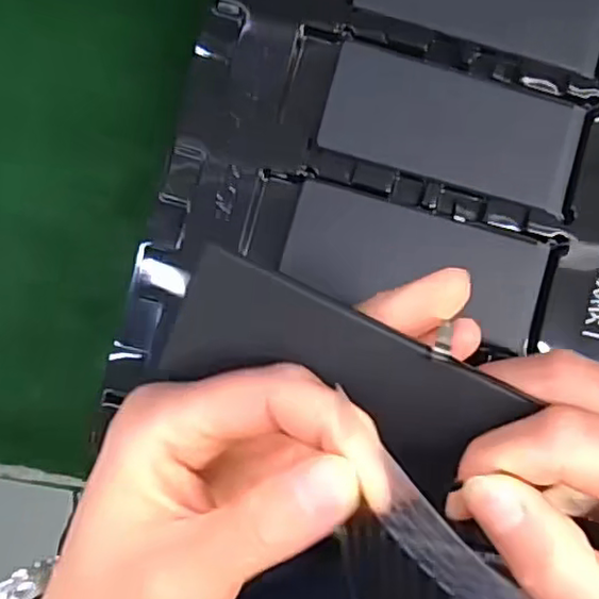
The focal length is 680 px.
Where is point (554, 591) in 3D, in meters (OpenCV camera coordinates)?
(0.063, 0.072, 0.163)

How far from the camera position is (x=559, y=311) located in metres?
0.278

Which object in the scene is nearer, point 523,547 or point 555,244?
point 523,547

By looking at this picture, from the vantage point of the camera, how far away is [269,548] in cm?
17.0

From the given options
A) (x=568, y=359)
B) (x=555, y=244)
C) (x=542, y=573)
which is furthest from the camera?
(x=555, y=244)

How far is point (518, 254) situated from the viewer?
0.283 m

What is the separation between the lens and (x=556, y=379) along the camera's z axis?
0.594 ft

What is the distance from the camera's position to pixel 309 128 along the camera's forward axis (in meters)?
0.283

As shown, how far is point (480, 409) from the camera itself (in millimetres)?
190

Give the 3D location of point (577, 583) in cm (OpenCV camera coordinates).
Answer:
(6.9, 7.1, 16.5)

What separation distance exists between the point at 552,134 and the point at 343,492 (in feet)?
0.628

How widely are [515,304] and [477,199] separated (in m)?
0.048

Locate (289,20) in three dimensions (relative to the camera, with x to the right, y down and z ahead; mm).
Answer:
(-4, -117, 283)

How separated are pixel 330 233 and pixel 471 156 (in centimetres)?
7.0

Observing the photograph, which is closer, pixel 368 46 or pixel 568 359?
pixel 568 359

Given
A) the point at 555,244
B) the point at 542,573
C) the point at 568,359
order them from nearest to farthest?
the point at 542,573, the point at 568,359, the point at 555,244

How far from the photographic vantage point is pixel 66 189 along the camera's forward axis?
1.146 ft

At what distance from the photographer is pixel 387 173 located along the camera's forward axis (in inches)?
11.23

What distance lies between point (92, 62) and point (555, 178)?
234 mm

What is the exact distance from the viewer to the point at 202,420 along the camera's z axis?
0.610 feet

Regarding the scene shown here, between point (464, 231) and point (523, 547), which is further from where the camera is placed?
point (464, 231)

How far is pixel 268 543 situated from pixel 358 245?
148mm

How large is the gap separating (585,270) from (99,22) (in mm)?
264
